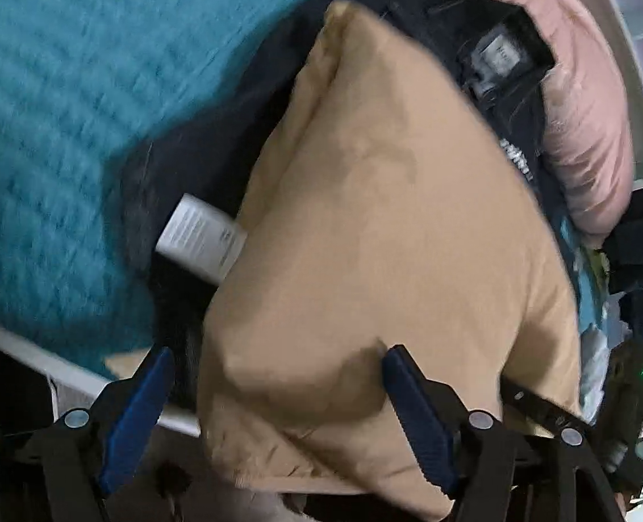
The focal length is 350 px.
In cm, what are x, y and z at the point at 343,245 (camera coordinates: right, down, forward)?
(0.8, -0.5, 12.3)

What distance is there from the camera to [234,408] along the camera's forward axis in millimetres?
109

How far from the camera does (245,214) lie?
0.482 ft

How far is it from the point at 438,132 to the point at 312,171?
2.87 inches

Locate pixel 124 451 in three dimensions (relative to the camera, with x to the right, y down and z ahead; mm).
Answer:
(-46, 46, 64)

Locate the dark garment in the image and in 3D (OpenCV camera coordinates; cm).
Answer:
[198, 159], at (-5.3, -4.4, 14.1)

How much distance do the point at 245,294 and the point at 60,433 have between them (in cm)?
7.0

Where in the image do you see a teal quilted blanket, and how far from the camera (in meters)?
[23, 149], 0.099 meters

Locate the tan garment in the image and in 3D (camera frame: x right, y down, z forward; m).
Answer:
[393,235], at (0.028, -0.010, 0.135)

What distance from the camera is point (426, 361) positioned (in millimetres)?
144

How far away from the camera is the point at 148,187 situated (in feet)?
0.41

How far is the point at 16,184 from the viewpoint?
98 mm

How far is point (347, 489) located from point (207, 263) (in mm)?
114

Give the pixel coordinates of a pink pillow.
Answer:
[534, 8]

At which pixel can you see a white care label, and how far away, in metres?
(201, 238), 0.134 metres

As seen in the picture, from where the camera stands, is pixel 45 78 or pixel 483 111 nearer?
pixel 45 78

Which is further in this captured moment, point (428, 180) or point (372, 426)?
point (428, 180)

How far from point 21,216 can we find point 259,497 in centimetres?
68.7

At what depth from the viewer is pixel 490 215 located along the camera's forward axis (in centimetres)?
18.2

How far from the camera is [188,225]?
0.13 m

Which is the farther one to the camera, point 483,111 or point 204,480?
point 204,480

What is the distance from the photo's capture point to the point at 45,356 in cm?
10.4
